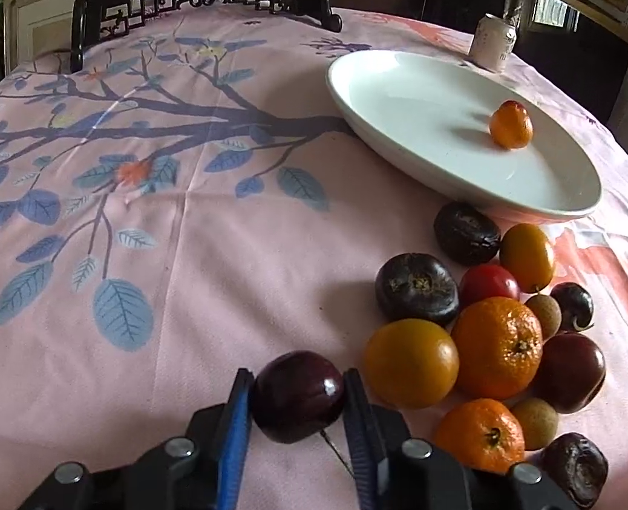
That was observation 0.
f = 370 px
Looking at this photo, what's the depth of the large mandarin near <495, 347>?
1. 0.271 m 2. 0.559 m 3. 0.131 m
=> 3. 0.131 m
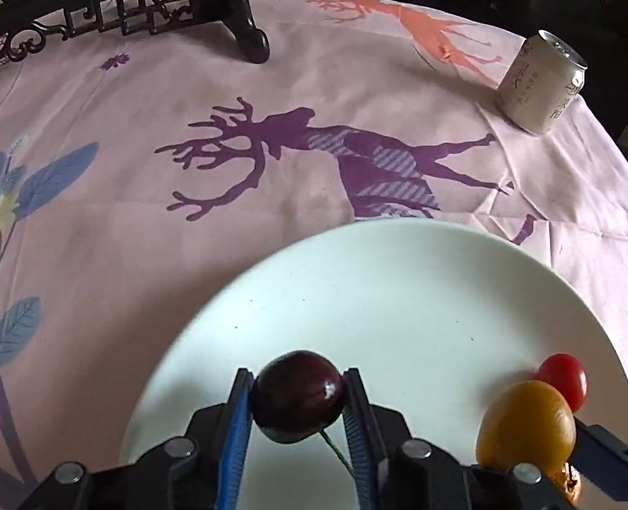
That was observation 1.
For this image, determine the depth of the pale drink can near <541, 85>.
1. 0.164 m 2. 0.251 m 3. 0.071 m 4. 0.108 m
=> 2. 0.251 m
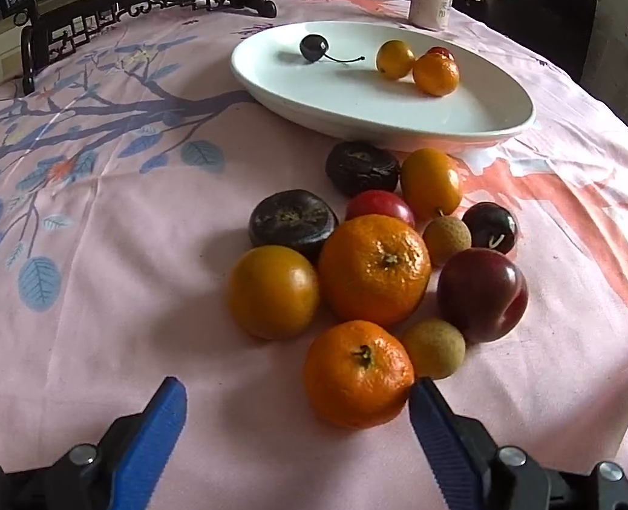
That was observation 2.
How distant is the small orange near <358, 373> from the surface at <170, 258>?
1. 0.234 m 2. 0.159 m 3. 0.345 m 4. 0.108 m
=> 4. 0.108 m
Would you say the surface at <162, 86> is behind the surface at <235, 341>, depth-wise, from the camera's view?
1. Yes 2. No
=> 1. Yes
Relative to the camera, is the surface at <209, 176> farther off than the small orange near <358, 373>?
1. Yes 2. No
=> 1. Yes
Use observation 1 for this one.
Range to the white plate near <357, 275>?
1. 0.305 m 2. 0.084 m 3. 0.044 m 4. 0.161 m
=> 4. 0.161 m
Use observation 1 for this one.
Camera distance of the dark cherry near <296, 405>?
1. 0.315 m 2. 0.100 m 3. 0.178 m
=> 2. 0.100 m
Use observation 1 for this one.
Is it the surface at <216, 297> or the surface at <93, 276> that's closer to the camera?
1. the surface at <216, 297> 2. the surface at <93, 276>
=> 1. the surface at <216, 297>
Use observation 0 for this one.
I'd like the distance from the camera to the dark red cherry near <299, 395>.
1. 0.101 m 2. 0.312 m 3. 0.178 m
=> 1. 0.101 m
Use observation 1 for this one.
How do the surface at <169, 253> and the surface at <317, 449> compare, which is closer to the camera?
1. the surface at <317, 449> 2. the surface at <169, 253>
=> 1. the surface at <317, 449>
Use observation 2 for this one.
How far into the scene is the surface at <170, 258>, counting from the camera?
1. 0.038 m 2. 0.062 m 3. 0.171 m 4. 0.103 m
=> 3. 0.171 m
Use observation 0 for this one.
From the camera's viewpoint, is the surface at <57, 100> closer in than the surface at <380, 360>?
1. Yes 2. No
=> 2. No
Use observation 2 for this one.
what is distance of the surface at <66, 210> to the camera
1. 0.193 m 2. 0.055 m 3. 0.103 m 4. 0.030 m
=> 1. 0.193 m
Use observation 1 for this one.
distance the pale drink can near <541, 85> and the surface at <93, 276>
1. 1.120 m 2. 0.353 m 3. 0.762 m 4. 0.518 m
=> 2. 0.353 m
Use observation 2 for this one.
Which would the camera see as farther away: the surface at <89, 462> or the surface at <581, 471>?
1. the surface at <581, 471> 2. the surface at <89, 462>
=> 1. the surface at <581, 471>
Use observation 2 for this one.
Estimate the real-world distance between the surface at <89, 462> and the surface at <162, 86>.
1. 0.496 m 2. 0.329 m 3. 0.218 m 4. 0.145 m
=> 2. 0.329 m
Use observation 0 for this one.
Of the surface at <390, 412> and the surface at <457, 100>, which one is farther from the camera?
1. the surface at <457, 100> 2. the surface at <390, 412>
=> 1. the surface at <457, 100>
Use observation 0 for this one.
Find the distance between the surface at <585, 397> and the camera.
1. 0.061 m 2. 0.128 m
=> 2. 0.128 m
